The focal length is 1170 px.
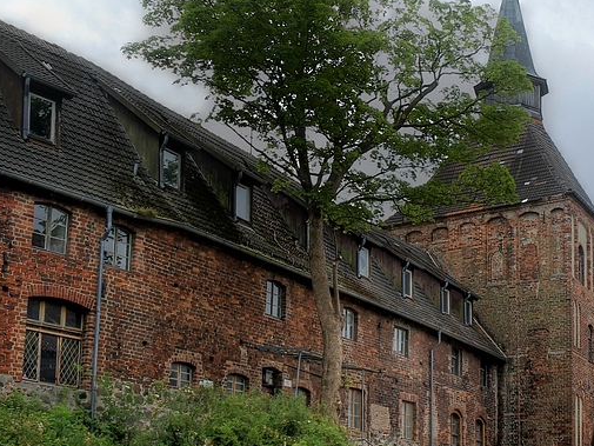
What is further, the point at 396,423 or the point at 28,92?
the point at 396,423

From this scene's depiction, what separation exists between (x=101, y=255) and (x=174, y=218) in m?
2.08

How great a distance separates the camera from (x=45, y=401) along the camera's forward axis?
1955 cm

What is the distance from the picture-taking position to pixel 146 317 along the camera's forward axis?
21813 millimetres

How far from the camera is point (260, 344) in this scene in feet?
81.9

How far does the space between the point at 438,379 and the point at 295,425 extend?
43.1 feet

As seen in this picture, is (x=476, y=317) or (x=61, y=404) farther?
(x=476, y=317)

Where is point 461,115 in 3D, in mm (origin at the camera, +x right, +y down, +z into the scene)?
(3515, -2283, 24666)

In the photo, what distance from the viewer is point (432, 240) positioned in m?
41.8

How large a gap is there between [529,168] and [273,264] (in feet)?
60.9

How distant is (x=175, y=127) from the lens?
26308 millimetres

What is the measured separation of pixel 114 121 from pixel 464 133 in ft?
24.0

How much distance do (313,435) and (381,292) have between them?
35.4 feet

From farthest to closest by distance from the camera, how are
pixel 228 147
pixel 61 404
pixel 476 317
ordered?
pixel 476 317
pixel 228 147
pixel 61 404

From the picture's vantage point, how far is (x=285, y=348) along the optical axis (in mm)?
25659

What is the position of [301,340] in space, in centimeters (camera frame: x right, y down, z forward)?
(12, 265, 2658)

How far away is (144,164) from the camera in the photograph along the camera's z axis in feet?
77.5

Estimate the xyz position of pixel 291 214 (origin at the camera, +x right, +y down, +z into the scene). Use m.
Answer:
(-0.13, -0.20, 28.03)

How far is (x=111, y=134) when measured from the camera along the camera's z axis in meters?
23.2

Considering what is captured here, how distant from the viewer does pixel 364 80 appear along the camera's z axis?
23361 millimetres

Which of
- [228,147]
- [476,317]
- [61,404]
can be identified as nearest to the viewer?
[61,404]

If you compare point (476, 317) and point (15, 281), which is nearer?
point (15, 281)

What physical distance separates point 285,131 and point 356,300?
6300mm
